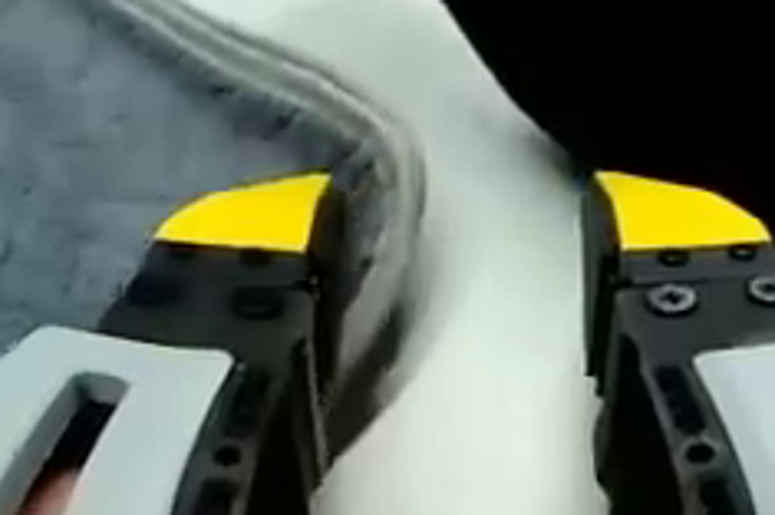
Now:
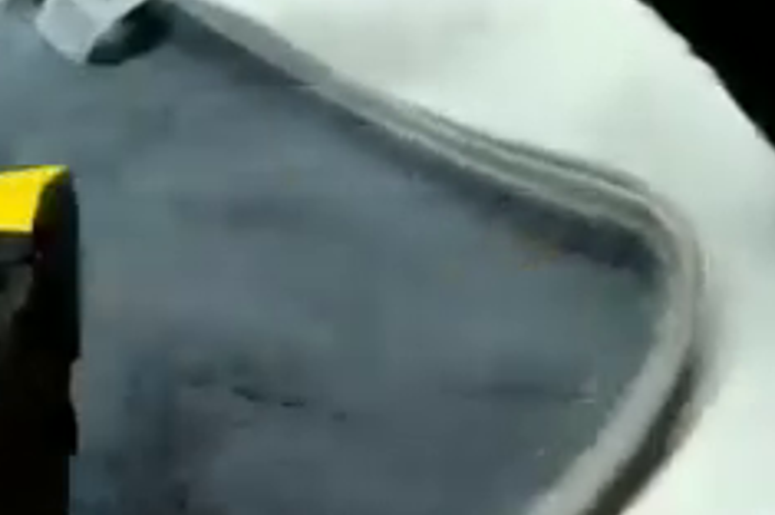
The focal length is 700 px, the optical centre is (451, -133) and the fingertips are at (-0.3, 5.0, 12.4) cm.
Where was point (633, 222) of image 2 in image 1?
[350, 128]
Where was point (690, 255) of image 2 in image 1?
[408, 170]
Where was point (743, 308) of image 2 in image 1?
[467, 240]
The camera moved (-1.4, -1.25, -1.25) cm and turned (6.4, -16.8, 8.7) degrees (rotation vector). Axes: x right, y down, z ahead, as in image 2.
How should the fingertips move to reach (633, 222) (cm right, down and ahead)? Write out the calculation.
Same point in image 1: (350, 128)
Lens distortion: too large to triangulate
Depth by eye ≈ 15.4 cm
Right of the camera ≈ 4.5 cm
Down from the camera ≈ 8.8 cm
From the fingertips = (right, down, depth) − fingertips = (4.5, 8.8, 15.4) − (-0.3, 5.0, 12.4) = (4.8, 3.8, 3.0) cm
Between the fingers? no
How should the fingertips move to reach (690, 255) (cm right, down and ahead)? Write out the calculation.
Same point in image 1: (408, 170)
Lens distortion: too large to triangulate
Depth by eye ≈ 13.9 cm
Right of the camera ≈ 5.6 cm
Down from the camera ≈ 9.1 cm
From the fingertips = (right, down, depth) − fingertips = (5.6, 9.1, 13.9) − (-0.3, 5.0, 12.4) = (5.9, 4.1, 1.5) cm
Between the fingers? no
